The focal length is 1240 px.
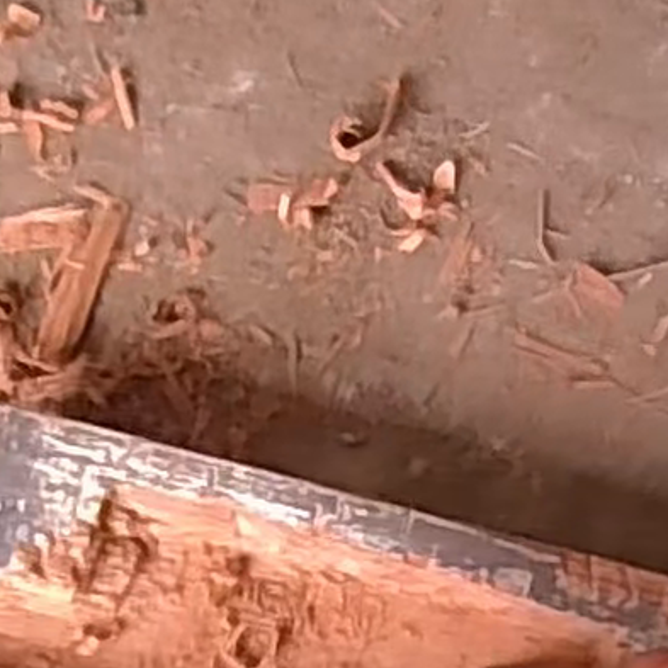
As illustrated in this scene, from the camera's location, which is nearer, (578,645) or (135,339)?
(578,645)

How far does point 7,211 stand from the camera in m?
0.60

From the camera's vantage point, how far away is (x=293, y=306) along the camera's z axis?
57.6cm

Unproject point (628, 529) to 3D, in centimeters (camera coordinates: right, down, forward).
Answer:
(13.4, 8.9, 55.2)

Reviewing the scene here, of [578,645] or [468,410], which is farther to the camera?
[468,410]

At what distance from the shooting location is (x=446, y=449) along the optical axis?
1.844ft

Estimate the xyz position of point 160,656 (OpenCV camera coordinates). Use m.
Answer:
(-0.071, 0.133, 0.520)

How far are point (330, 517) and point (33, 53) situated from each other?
0.860ft

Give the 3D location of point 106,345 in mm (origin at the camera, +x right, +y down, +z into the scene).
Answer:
(-101, 6, 580)

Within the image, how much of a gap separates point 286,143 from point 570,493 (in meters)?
0.21

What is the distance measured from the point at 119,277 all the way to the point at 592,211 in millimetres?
219

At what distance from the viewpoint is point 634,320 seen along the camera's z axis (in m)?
0.56

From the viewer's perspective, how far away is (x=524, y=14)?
0.59 meters

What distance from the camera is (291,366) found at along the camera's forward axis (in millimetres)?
572

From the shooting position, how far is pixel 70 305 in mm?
585

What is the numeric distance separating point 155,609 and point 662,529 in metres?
0.23

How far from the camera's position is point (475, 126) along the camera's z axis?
0.58 meters

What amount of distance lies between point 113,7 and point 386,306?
0.19m

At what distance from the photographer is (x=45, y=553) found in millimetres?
510

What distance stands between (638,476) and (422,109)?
0.649ft

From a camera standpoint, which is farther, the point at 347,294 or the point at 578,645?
the point at 347,294
